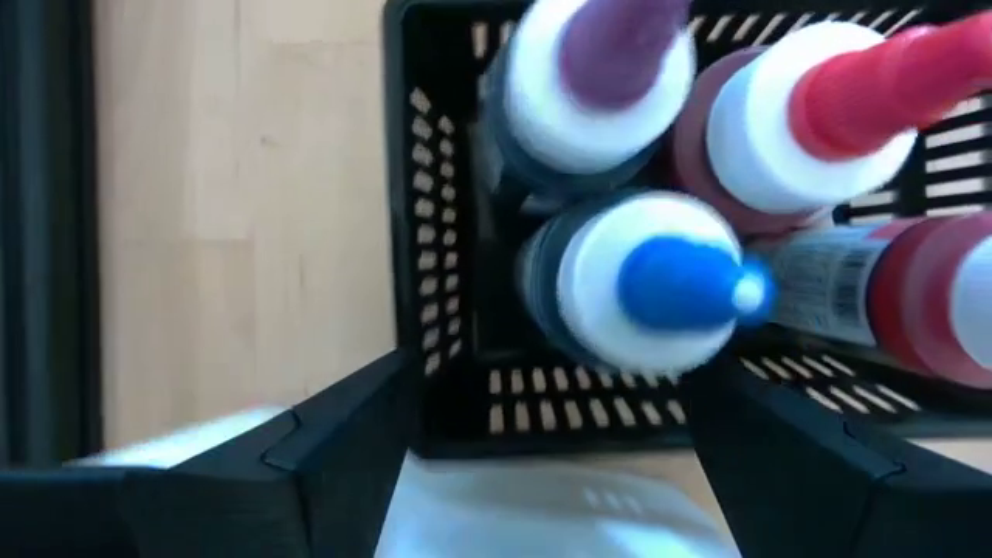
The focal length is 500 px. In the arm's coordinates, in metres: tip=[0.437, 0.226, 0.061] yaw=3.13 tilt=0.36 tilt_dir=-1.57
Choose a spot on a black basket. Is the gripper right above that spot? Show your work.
Black basket: pixel (515, 402)
Spot straight below the gripper: (532, 341)
Error right in the picture ~ -0.006 m
Error up in the picture ~ -0.014 m
Picture right, in the arm's axes = (cos(yaw), sin(yaw)) = (cos(3.13), sin(3.13)) = (-1.000, 0.012)
Picture up, in the arm's axes = (-sin(yaw), cos(yaw)) = (-0.012, -1.000)
Move = error right * picture right + error up * picture up = -0.006 * (-1.000, 0.012) + (-0.014) * (-0.012, -1.000) = (0.006, 0.014) m
New position = tip + move = (0.437, 0.226) + (0.006, 0.014) = (0.443, 0.240) m
Length of the move = sqrt(0.006**2 + 0.014**2) = 0.015 m
Lined up (within 0.02 m)? 0.015 < 0.02, so yes
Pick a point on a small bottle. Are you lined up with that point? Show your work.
Small bottle: pixel (639, 285)
Spot straight below the gripper: (532, 341)
Error right in the picture ~ 0.010 m
Error up in the picture ~ 0.018 m
Picture right, in the arm's axes = (cos(yaw), sin(yaw)) = (cos(3.13), sin(3.13)) = (-1.000, 0.012)
Picture up, in the arm's axes = (-sin(yaw), cos(yaw)) = (-0.012, -1.000)
Move = error right * picture right + error up * picture up = 0.010 * (-1.000, 0.012) + 0.018 * (-0.012, -1.000) = (-0.010, -0.018) m
New position = tip + move = (0.437, 0.226) + (-0.010, -0.018) = (0.427, 0.208) m
Length of the move = sqrt((-0.010)**2 + (-0.018)**2) = 0.021 m
Lined up (within 0.02 m)? 0.021 >= 0.02, so no
